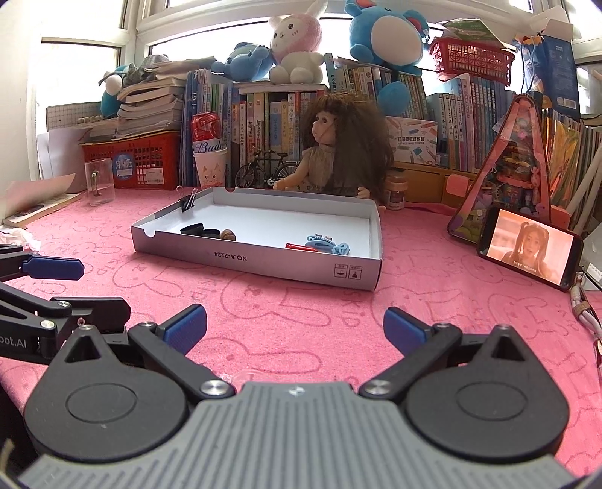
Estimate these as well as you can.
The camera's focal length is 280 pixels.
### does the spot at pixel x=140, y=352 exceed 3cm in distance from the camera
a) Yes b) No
a

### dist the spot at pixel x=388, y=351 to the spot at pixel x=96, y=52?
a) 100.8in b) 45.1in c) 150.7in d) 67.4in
b

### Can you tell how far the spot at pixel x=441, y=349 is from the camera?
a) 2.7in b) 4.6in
a

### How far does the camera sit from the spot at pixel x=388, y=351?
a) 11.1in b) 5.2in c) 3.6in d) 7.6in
d

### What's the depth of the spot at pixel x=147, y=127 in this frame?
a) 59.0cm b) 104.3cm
a

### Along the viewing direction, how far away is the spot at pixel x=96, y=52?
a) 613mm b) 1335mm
a

